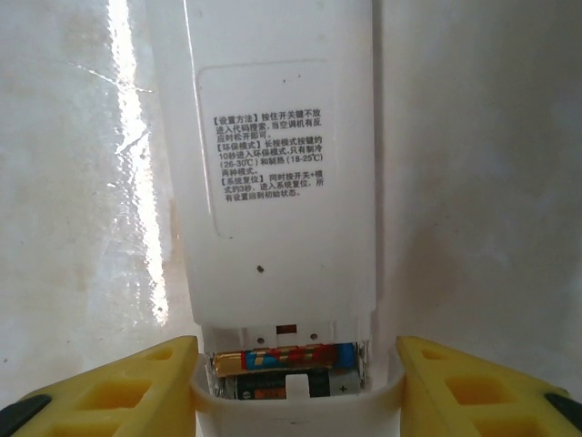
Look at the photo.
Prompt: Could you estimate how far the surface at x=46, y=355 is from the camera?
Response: 11.9 cm.

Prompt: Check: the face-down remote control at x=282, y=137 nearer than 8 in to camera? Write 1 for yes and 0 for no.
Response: 1

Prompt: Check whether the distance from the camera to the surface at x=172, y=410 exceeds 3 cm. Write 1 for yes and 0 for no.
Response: 1

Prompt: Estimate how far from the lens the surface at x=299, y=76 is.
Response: 8.4 cm.

